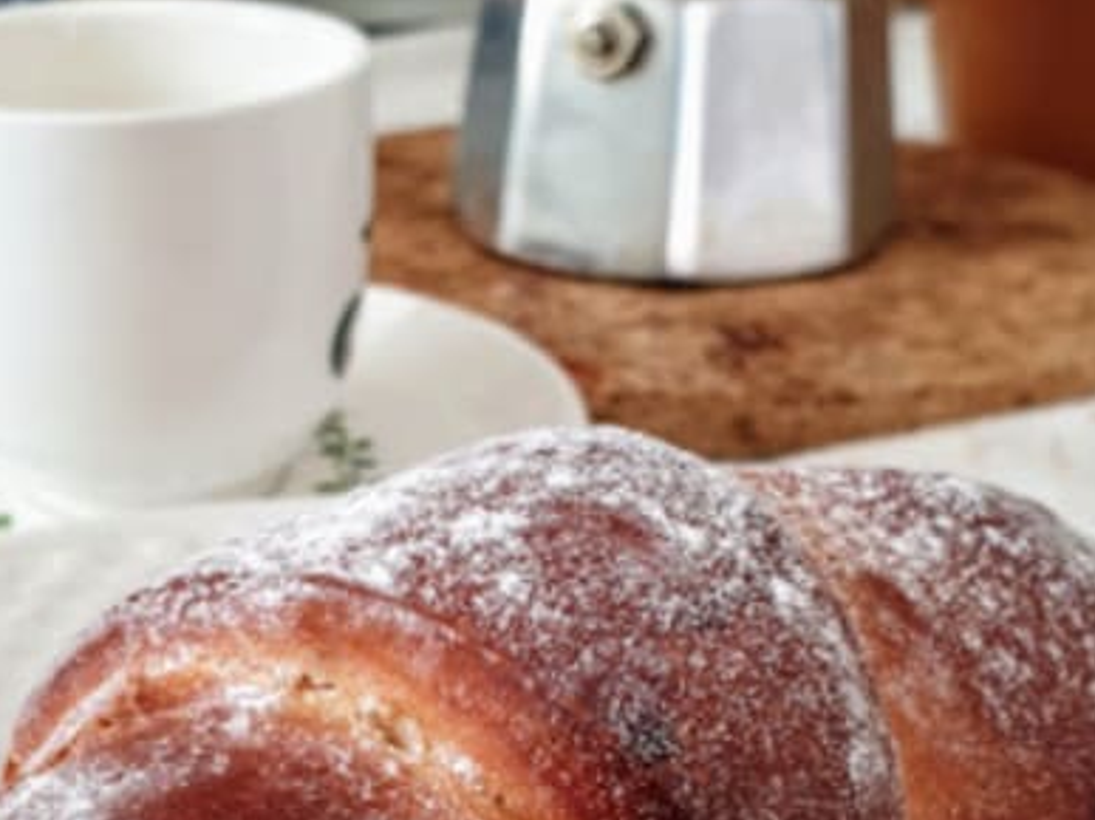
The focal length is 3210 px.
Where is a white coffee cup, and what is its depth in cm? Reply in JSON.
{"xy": [131, 230], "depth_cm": 44.5}
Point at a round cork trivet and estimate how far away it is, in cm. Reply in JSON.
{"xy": [841, 335], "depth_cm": 54.3}
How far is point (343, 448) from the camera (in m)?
0.496
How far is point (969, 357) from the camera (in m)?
0.533
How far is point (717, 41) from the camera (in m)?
0.552
